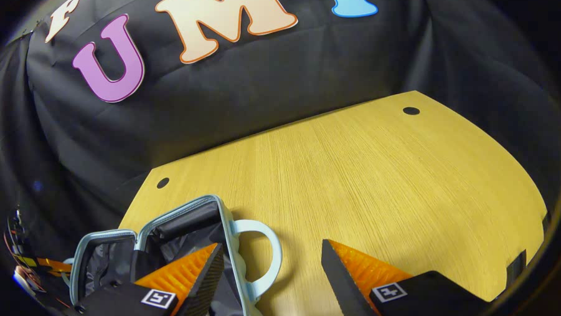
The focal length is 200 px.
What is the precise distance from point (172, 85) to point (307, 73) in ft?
1.367

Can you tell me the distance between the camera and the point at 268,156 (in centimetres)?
56.5

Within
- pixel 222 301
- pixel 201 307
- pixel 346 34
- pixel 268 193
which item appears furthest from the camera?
pixel 346 34

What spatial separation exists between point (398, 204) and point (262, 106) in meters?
0.493

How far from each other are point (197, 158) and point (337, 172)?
486mm

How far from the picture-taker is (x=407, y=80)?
2.069 ft

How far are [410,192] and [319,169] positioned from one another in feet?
0.721

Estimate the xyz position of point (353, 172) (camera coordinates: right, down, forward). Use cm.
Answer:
(16.2, 3.7, 42.2)

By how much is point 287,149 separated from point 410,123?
1.262 ft

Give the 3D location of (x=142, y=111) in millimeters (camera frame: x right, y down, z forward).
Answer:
(-447, -179, 525)

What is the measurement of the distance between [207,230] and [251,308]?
21.4 cm

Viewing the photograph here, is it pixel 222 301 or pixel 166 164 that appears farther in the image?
pixel 166 164

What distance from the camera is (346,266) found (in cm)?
10.2

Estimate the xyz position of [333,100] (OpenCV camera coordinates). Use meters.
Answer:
(0.181, -0.221, 0.639)

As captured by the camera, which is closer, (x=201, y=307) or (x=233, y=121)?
(x=201, y=307)

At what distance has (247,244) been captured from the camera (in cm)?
34.8

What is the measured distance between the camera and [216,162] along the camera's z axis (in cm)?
60.8

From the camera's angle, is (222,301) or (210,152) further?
(210,152)

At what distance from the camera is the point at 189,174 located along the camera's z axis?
59.9 cm

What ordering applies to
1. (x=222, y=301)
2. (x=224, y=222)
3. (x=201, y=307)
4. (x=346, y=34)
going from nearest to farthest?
(x=201, y=307) < (x=222, y=301) < (x=224, y=222) < (x=346, y=34)

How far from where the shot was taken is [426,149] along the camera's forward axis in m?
0.396

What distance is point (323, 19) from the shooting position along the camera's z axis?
46.6 centimetres

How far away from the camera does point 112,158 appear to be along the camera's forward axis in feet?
1.940
